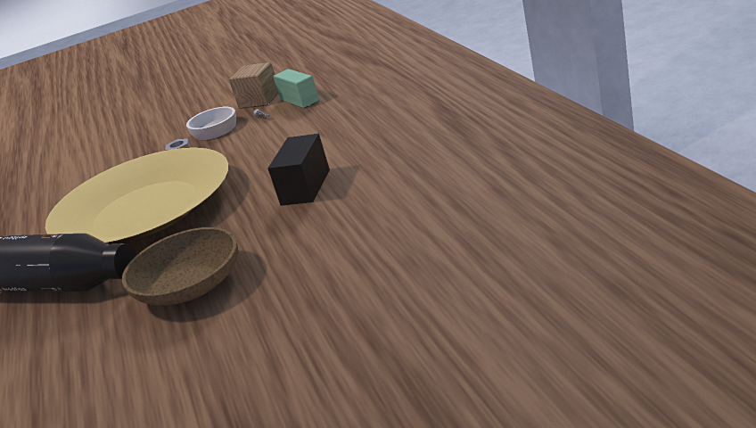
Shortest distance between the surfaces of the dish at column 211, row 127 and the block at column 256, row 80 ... 1.1 in
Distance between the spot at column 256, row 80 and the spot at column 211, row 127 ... 3.5 in
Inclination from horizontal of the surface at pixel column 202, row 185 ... 24°
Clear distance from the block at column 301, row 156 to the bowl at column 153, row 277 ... 3.1 in
